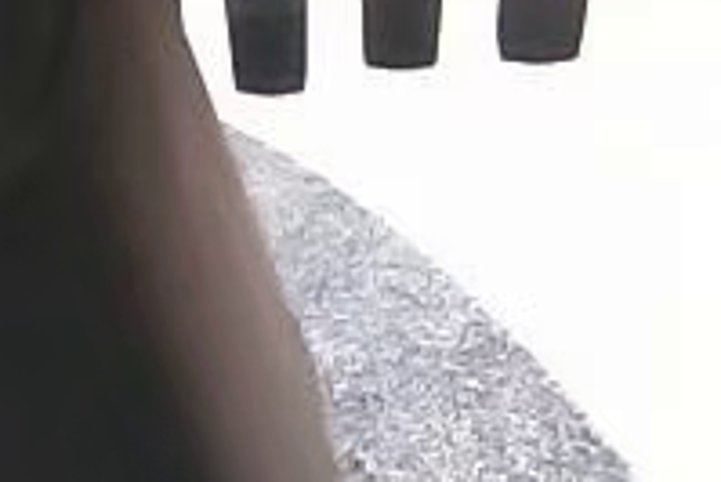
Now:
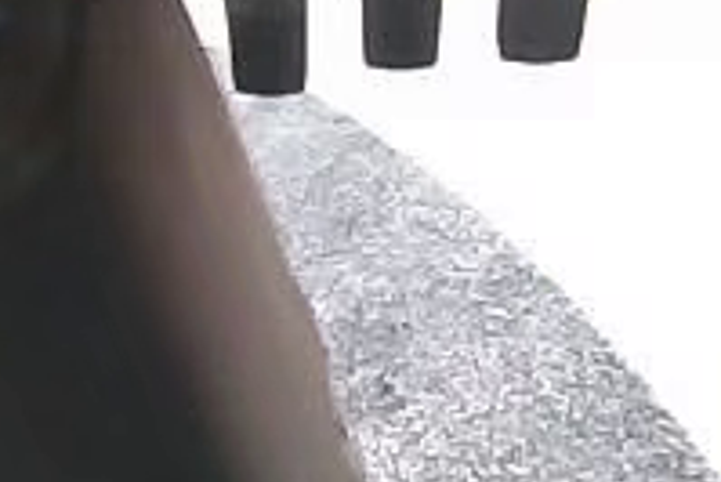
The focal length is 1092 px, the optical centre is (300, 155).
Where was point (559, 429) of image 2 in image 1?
out of view
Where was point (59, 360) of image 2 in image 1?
on the gripper
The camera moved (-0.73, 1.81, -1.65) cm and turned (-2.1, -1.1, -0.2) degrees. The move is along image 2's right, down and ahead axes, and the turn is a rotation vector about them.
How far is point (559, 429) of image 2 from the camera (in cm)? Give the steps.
Match in image 1: out of view, so can't triangulate
Depth ≈ 65.6 cm
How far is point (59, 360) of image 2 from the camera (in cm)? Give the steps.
Match in image 1: it moves with the camera, so can't triangulate
Depth ≈ 5.6 cm
